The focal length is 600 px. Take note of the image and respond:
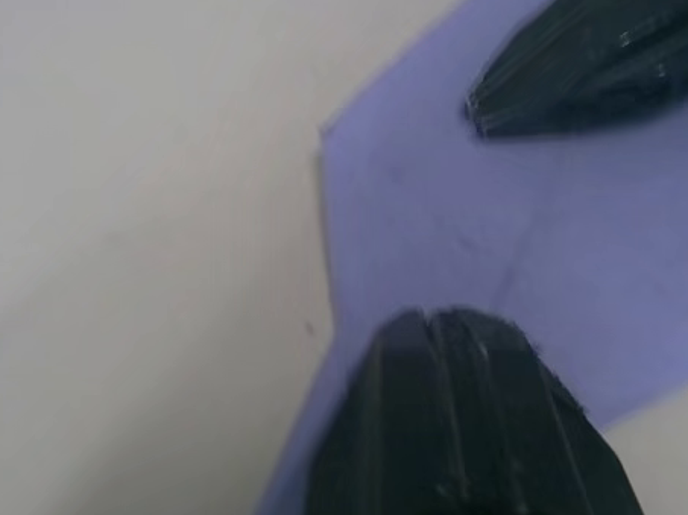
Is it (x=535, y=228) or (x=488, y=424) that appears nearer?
(x=488, y=424)

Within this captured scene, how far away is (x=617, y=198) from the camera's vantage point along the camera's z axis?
0.351ft

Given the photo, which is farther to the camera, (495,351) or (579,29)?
(579,29)

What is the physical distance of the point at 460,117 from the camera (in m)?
0.119

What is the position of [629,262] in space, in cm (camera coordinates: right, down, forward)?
(5.1, 0.1, 10.2)

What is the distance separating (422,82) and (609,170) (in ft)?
0.141

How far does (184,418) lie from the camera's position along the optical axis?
9.4 centimetres

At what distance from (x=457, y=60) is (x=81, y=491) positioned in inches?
4.19

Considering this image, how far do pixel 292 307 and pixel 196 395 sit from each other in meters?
0.021

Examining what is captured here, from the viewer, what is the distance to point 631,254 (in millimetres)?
103

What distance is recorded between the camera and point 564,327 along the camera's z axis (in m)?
0.098

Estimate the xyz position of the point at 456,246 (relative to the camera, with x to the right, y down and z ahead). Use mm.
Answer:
(20, -2, 107)

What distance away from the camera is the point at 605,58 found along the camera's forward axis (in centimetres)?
10.6

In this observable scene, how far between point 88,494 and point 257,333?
3.4cm

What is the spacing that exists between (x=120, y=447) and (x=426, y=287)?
0.179ft

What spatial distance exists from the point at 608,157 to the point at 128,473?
9.9 centimetres

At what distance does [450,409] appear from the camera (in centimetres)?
6.4

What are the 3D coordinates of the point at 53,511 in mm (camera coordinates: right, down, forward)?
(-42, 37, 88)

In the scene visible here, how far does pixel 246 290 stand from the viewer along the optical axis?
10.7 centimetres

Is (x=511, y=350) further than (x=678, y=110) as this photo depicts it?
No

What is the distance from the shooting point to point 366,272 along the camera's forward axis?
105 mm
